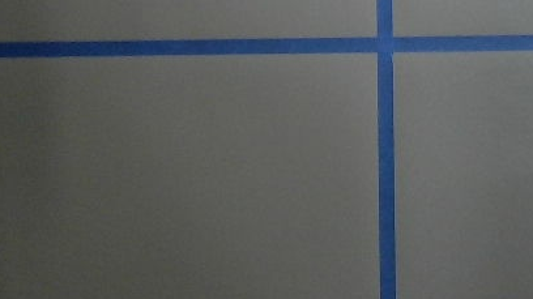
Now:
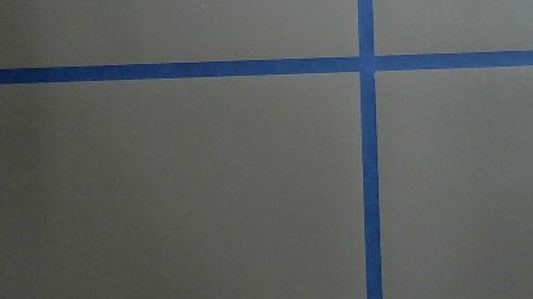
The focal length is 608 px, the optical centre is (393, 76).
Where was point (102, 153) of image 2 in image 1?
[110, 131]
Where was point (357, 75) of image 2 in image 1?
[374, 56]
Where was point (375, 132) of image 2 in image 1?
[392, 115]
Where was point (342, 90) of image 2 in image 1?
[359, 71]
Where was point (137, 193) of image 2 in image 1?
[146, 173]
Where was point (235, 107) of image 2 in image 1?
[248, 87]
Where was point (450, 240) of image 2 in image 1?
[466, 228]
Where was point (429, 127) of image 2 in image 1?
[447, 111]
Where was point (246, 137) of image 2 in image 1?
[258, 118]
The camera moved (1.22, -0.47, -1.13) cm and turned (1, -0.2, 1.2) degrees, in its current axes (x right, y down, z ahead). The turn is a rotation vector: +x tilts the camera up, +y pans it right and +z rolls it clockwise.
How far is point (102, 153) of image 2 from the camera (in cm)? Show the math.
Same point in image 1: (110, 131)
Lens distortion: small
Corrected for the turn = (110, 131) rotated by (-1, 0.2, -1.2) degrees = (113, 148)
Shift in x = 113 - 102 = 11 px
Pixels from centre = 113 - 393 = -280 px
Depth = (focal length * move right - pixels from centre * move ahead) / shift = (608 * 1.22 - (-280) * (-1.13)) / 11 = (741.76 - 316.4) / 11 = 425.36 / 11 = 38.7 cm
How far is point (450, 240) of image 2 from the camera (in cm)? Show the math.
Same point in image 1: (466, 228)
Lens distortion: small
Corrected for the turn = (466, 228) rotated by (-1, 0.2, -1.2) degrees = (472, 238)
Shift in x = 472 - 450 = 22 px
Pixels from centre = 472 - 393 = 79 px
Depth = (focal length * move right - pixels from centre * move ahead) / shift = (608 * 1.22 - 79 * (-1.13)) / 22 = (741.76 - (-89.27)) / 22 = 831.03 / 22 = 37.8 cm
